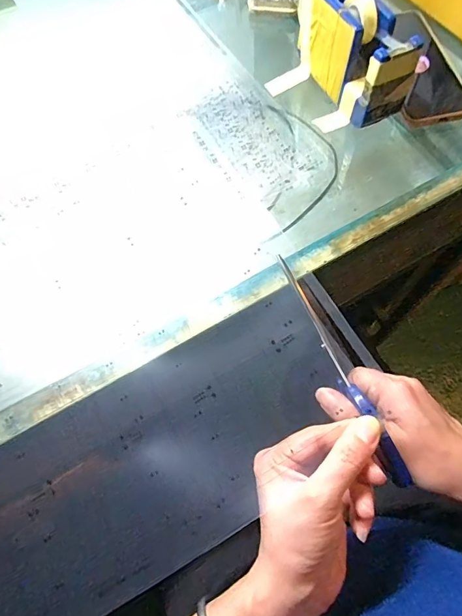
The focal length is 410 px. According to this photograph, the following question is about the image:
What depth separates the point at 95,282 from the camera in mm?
345

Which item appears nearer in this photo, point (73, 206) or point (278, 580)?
point (278, 580)

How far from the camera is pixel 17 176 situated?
0.411 metres

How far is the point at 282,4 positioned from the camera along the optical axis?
1.571 ft

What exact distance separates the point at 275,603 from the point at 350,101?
0.419 m

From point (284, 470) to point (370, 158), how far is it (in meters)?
0.522

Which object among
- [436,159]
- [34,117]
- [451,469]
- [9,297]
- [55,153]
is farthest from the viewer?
[436,159]

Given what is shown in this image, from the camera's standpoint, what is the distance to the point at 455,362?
111.3 centimetres

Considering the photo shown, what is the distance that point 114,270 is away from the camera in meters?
0.346

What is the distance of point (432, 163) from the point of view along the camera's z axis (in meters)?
0.599

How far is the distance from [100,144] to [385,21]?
0.297 meters

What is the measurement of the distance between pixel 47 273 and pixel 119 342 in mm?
94

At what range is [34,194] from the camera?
1.294ft

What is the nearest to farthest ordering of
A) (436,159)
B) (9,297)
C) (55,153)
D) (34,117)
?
(9,297)
(55,153)
(34,117)
(436,159)

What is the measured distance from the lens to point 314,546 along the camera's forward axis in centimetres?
22.7

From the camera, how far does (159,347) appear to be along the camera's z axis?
33.0 centimetres

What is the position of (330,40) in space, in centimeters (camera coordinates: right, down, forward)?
(9.7, -26.0, 38.6)

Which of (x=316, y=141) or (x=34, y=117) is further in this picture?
(x=316, y=141)

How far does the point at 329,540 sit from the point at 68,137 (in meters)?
0.447

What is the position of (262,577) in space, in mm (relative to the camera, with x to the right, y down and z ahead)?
(19, 157, 238)

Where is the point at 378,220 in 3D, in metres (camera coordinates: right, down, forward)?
(0.136, -0.081, 0.368)

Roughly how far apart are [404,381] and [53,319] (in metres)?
0.279

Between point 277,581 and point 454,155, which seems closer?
point 277,581
